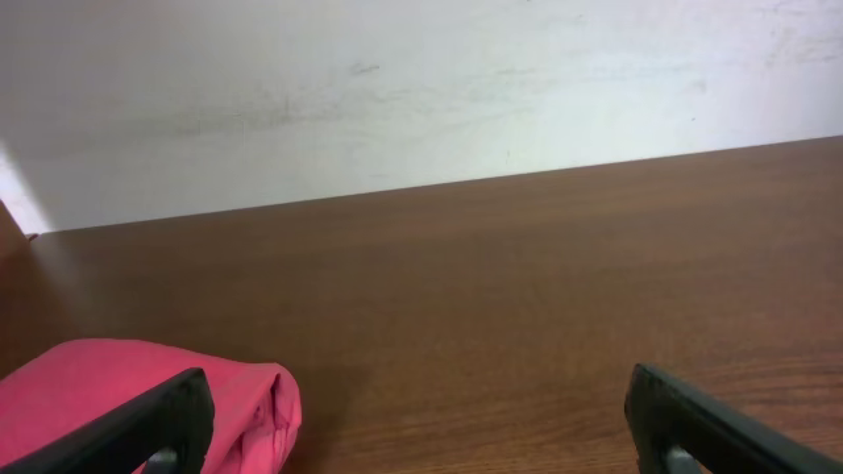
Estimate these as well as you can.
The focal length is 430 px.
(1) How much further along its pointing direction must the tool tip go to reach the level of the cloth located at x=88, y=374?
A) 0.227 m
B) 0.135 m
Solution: B
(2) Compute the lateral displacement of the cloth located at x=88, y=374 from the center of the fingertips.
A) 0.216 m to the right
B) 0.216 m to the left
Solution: B
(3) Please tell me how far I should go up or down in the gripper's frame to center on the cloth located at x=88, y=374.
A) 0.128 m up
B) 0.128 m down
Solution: B
